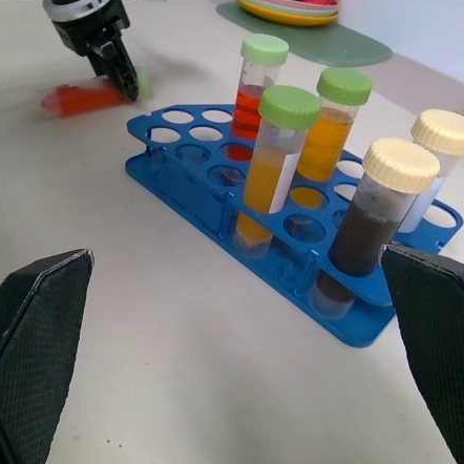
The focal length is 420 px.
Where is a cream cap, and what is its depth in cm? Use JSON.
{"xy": [398, 164], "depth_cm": 19.9}
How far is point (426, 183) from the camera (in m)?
0.20
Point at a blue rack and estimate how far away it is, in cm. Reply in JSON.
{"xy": [188, 171], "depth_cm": 29.6}
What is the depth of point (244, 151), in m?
0.33
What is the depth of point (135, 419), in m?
0.20
